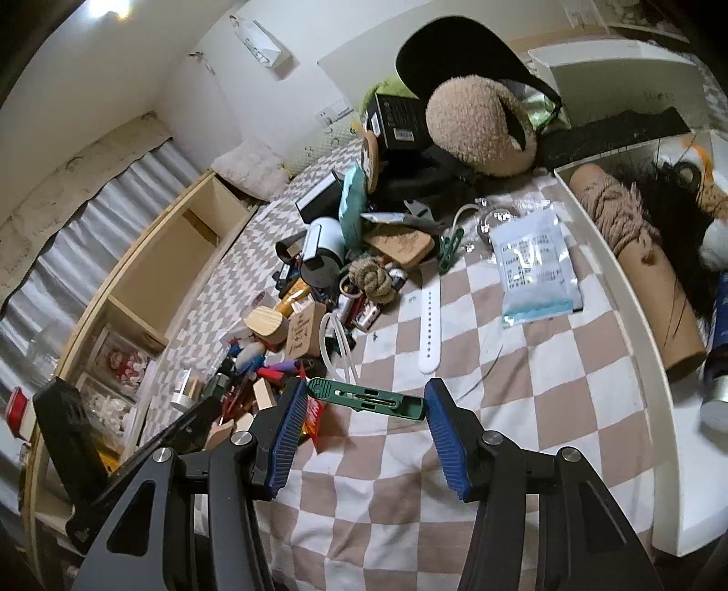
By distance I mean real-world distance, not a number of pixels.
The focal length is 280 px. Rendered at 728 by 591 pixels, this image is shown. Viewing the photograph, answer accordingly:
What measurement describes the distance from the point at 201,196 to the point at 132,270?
54.4 cm

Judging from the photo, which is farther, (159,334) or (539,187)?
(159,334)

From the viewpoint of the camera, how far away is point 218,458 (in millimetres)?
63

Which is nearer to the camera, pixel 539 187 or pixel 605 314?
pixel 605 314

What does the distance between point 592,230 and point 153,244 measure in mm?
1288

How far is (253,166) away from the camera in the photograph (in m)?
1.013

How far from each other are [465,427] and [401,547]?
0.438 feet

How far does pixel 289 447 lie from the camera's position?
86 mm

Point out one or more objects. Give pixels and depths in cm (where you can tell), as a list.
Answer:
- fluffy beige earmuff [478,127]: 25.8 cm
- white container [637,291]
- green plastic clip [366,399]: 11.6 cm
- rope-wrapped tube [637,255]
- white watch strap [430,328]: 25.1 cm
- sealed packet [533,268]: 19.5 cm

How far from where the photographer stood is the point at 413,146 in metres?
0.333

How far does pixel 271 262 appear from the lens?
65.1cm

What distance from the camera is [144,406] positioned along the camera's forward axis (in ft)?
1.922

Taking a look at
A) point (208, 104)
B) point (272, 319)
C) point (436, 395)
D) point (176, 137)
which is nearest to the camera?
point (436, 395)

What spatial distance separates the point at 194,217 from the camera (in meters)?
1.123

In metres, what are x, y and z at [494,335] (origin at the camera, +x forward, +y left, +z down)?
(0.205, -0.100, 0.017)

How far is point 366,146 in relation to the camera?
359 millimetres

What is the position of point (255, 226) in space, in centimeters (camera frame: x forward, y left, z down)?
(96.3, 41.8, -32.7)

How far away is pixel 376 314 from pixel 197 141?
1.570 m
